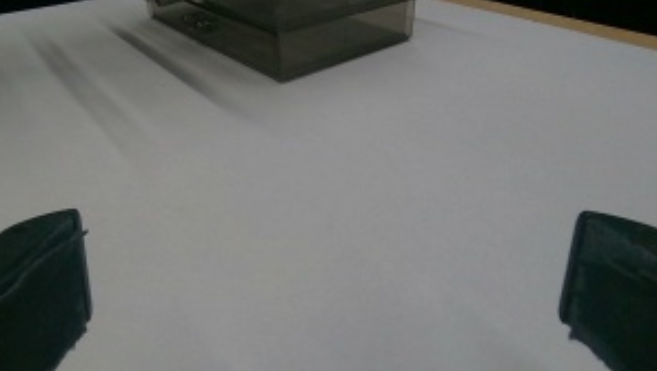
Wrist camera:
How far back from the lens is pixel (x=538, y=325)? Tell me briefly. Looks like 16.9 cm.
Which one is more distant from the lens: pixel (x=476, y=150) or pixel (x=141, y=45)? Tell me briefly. Pixel (x=141, y=45).
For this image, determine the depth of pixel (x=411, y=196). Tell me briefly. Close to 23.0 cm.
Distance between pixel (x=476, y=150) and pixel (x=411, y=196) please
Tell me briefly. Somewhere around 5.8 cm.
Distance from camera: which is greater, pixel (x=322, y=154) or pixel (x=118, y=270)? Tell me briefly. That's pixel (x=322, y=154).
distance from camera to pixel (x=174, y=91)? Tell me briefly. That's 33.1 cm.
